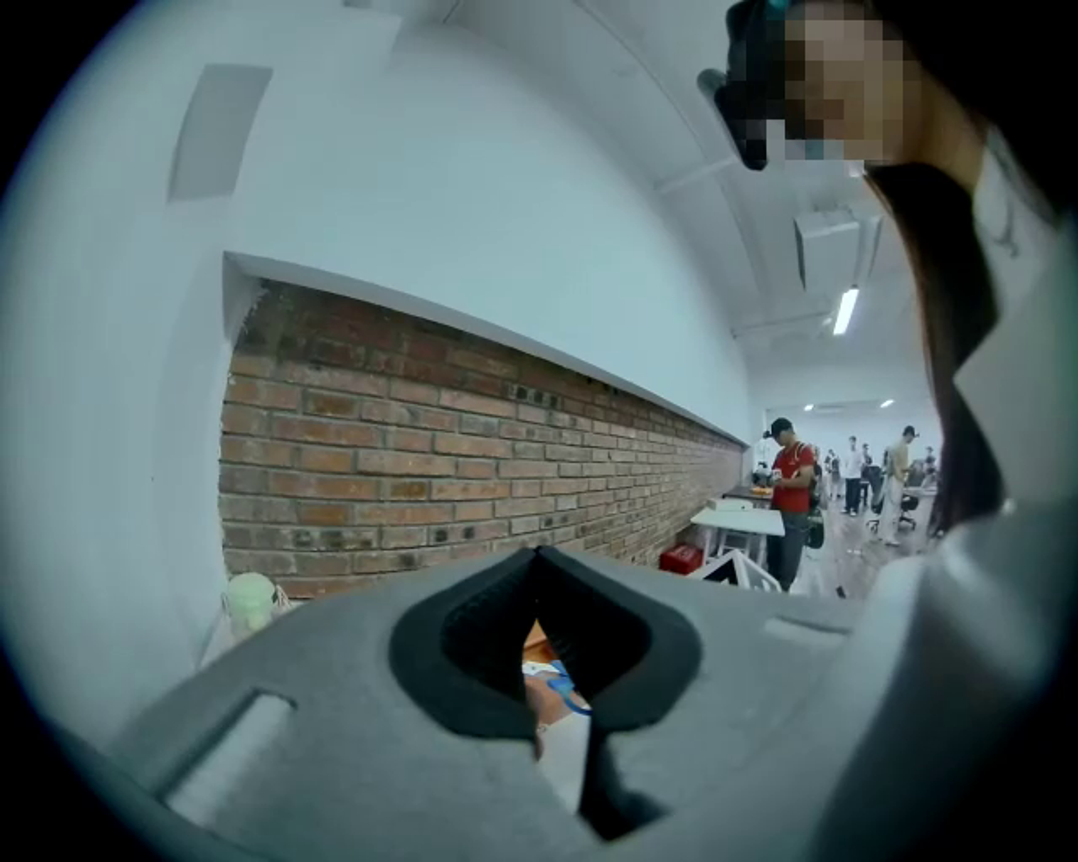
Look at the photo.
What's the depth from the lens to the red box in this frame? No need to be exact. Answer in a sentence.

From the viewpoint of this photo, the red box is 139 cm away.

